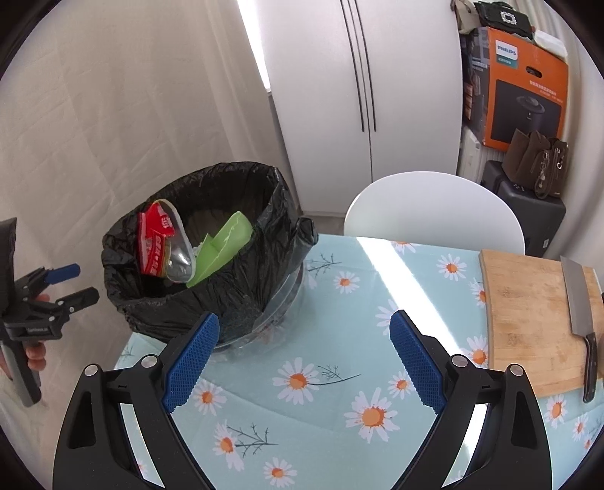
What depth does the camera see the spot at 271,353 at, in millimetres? 294mm
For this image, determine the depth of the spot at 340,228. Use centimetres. 150.7cm
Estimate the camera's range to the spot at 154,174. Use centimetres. 56.1cm
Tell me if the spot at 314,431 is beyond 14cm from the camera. yep
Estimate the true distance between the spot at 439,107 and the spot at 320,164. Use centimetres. 76.0cm
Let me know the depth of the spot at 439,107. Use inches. 32.0in
